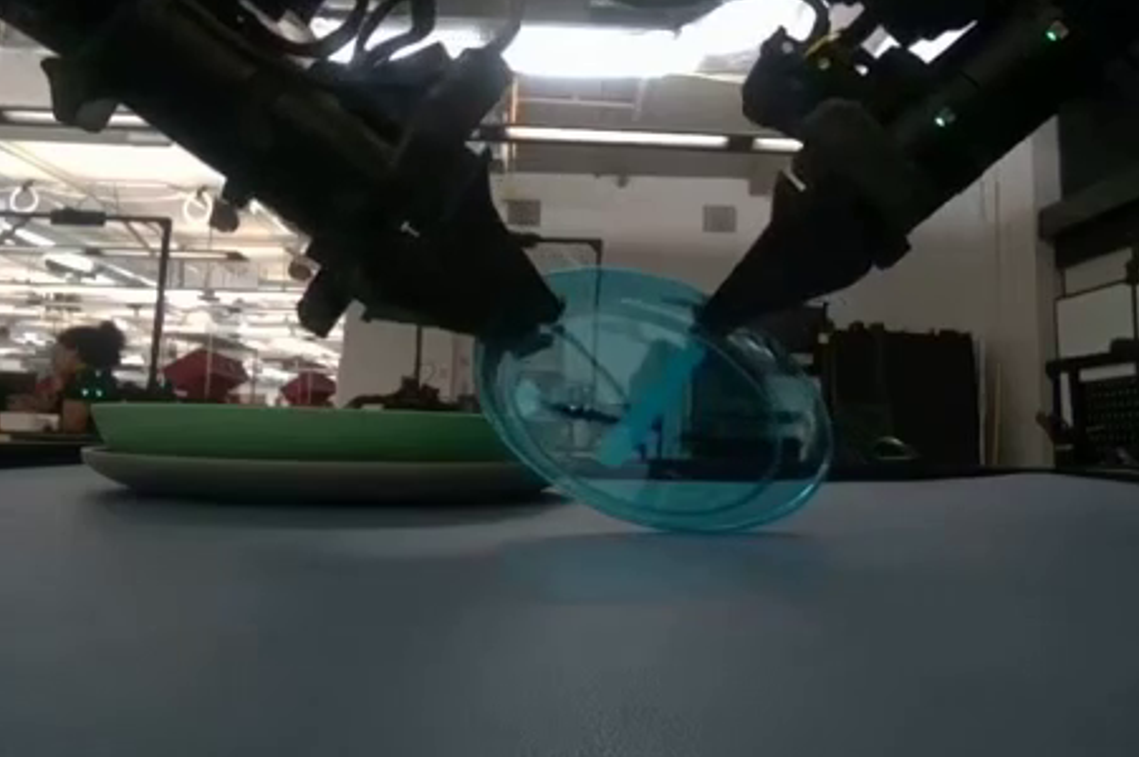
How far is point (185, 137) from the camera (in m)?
0.329
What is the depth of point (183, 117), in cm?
32.2
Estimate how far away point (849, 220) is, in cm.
36.6
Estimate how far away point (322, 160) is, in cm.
33.0
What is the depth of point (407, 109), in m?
0.278
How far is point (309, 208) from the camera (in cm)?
33.7
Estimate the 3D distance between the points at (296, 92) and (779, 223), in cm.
21.9
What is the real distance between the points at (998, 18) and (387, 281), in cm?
29.8
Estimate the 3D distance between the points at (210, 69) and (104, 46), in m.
0.038
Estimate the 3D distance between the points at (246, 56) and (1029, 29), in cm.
33.0
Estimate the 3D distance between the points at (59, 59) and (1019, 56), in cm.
39.6
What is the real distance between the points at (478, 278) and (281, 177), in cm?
8.8
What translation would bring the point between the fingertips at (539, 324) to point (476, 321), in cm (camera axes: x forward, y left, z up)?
-0.3, 2.9, 0.1
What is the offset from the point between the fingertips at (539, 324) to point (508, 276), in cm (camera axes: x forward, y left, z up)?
-2.7, 1.2, 2.0
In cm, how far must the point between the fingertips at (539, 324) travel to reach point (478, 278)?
4.9
